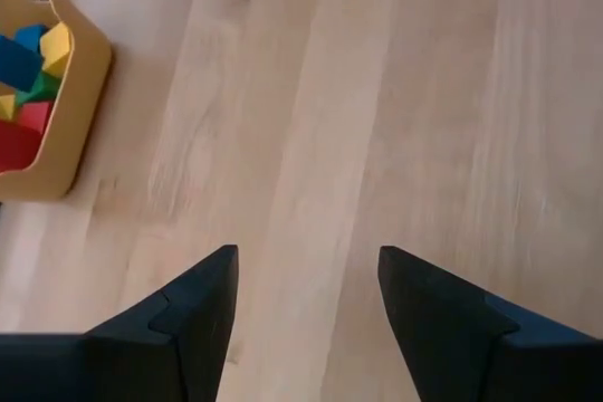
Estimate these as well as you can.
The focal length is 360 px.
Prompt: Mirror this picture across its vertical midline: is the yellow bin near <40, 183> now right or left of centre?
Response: right

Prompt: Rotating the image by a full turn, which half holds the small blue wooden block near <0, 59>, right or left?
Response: left

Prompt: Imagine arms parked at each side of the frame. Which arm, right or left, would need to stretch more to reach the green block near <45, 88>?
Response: right

